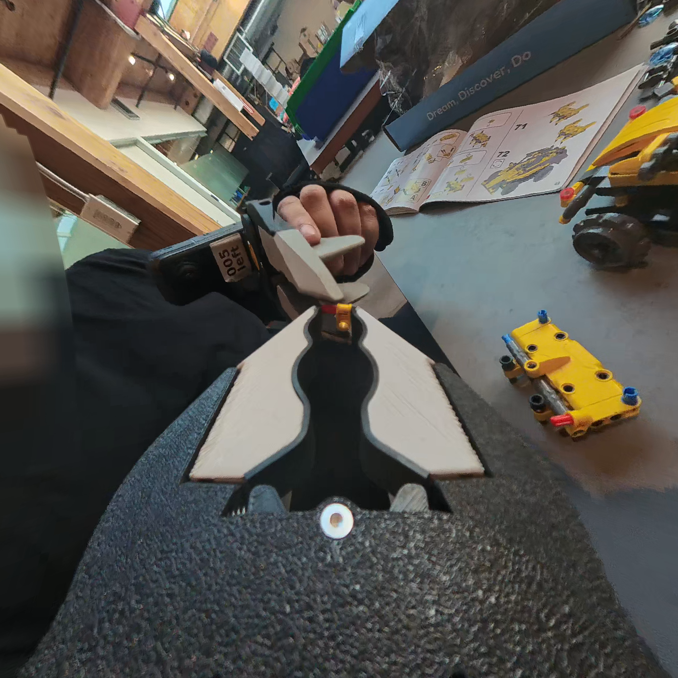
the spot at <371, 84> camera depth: 28 inches
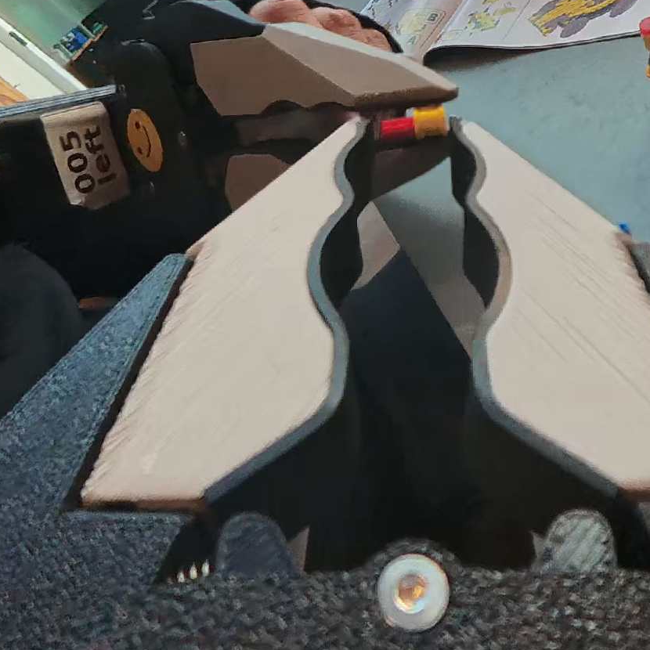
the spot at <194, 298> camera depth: 4 inches
